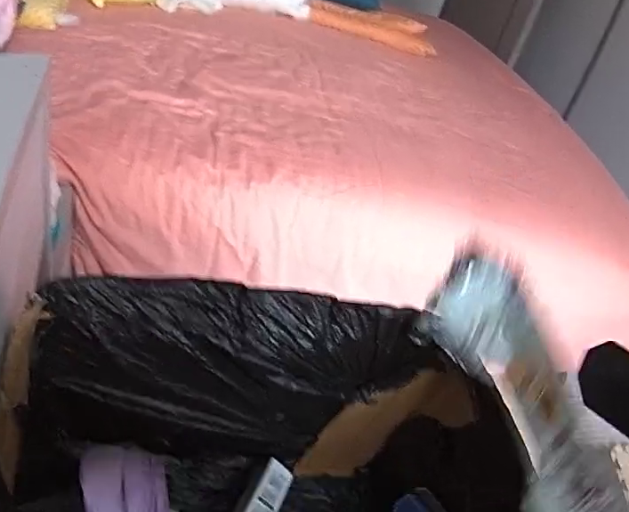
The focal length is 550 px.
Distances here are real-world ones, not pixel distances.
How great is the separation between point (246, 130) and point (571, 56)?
2073mm

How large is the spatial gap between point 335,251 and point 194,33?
0.674 meters

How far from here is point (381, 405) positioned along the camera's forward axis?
17.40 inches

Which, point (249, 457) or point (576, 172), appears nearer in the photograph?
point (249, 457)

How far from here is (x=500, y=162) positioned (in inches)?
47.02

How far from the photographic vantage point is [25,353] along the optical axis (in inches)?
11.47

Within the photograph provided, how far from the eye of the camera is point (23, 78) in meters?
0.330

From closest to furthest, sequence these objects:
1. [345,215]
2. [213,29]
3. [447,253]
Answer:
[345,215] → [447,253] → [213,29]

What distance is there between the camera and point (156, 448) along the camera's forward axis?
42.1cm

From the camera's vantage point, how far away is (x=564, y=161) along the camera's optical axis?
1.371 m

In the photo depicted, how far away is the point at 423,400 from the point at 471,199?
2.203 feet

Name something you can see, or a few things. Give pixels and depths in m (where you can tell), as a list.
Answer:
- clear plastic wrapper [552, 438]
- black bag [224, 360]: 0.371 m
- pink sheet [302, 145]: 0.962 m

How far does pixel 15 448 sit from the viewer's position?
26.9cm

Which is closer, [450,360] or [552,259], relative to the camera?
[450,360]

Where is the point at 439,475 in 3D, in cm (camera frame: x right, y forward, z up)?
(10.5, 40.4, -16.5)

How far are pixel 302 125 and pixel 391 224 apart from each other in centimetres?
25.4

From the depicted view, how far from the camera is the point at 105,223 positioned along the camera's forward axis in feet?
2.600

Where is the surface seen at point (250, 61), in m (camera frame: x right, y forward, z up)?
(-0.122, 1.179, 0.437)
